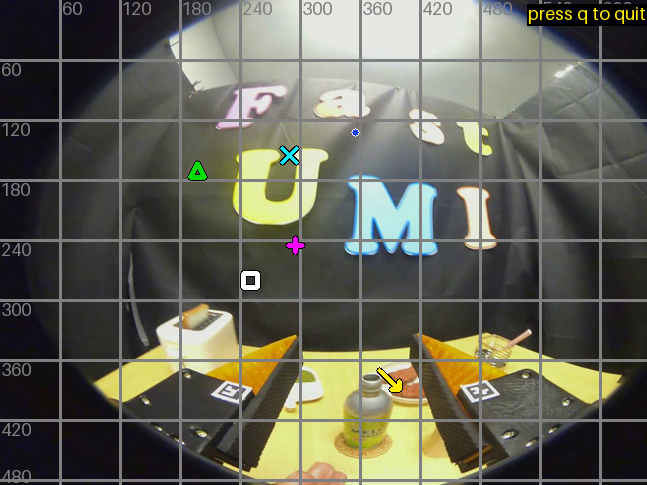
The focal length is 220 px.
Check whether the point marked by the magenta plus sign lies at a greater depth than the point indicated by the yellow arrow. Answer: yep
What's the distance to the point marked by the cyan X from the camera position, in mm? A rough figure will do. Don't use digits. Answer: six hundred eighty-two millimetres
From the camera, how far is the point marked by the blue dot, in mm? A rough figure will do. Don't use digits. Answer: seven hundred sixteen millimetres
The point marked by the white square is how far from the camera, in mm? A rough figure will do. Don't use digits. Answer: six hundred twenty-three millimetres
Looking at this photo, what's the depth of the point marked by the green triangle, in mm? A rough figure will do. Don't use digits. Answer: six hundred fifty millimetres
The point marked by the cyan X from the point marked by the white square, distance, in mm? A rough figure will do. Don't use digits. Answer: four hundred sixty-eight millimetres
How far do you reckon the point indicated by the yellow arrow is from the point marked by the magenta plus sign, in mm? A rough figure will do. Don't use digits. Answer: five hundred millimetres
